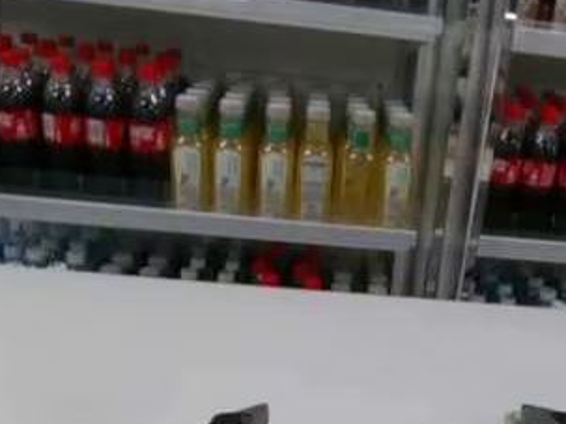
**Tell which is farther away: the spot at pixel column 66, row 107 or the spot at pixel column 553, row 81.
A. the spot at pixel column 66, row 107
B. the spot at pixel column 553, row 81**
B

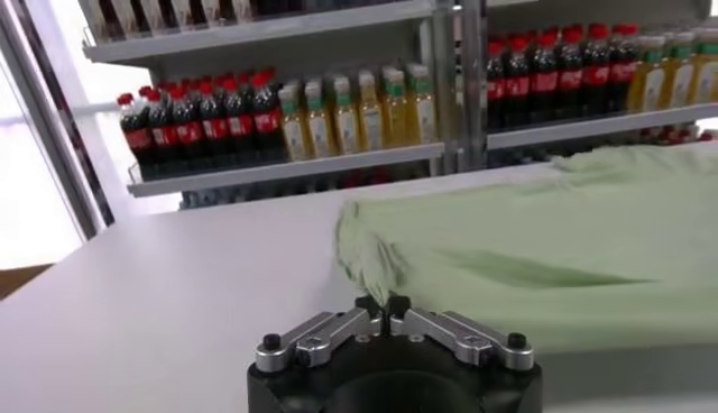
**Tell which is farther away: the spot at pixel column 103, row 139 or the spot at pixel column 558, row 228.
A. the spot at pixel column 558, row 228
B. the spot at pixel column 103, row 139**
B

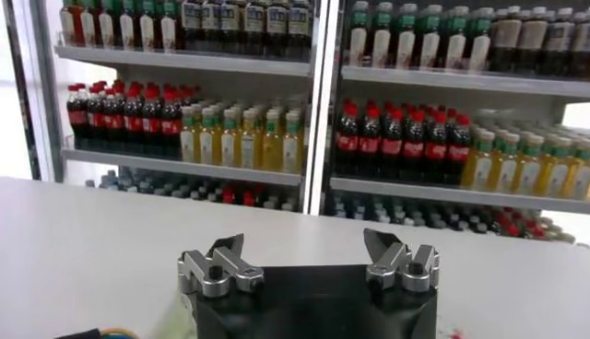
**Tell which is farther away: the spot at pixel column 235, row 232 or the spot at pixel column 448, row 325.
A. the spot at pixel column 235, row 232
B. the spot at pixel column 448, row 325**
A

